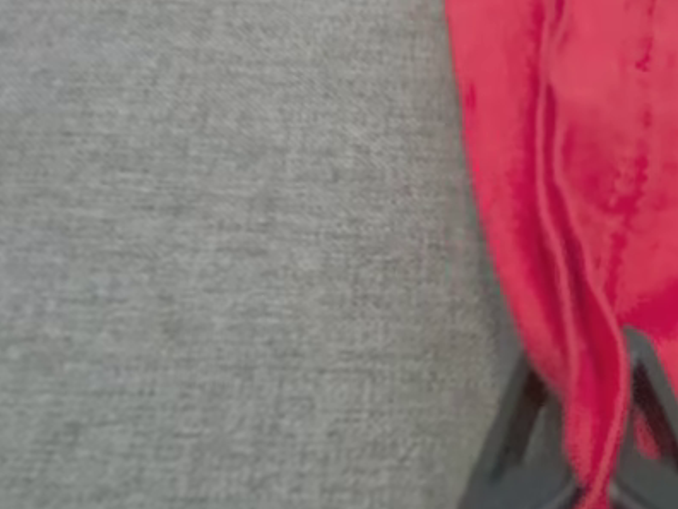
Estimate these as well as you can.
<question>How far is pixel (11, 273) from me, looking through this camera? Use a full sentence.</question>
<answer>Pixel (11, 273) appears at a camera distance of 5.3 in.</answer>
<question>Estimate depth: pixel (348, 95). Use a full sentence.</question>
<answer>The camera depth at pixel (348, 95) is 5.8 in.</answer>
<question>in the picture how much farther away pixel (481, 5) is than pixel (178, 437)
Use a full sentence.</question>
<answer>The depth gap between pixel (178, 437) and the farther pixel (481, 5) is 1.2 in.</answer>
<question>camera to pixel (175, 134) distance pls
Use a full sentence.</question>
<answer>The camera is separated from pixel (175, 134) by 5.8 in.</answer>
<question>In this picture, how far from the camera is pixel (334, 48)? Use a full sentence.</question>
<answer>The distance between the lens and pixel (334, 48) is 6.0 in.</answer>
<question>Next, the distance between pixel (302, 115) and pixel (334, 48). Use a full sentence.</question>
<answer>The actual distance between pixel (302, 115) and pixel (334, 48) is close to 0.6 in.</answer>
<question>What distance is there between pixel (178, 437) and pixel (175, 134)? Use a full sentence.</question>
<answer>The actual distance between pixel (178, 437) and pixel (175, 134) is close to 2.0 in.</answer>
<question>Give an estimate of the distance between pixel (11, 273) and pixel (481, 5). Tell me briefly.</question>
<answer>Straight-line distance, pixel (11, 273) to pixel (481, 5): 3.3 in.</answer>
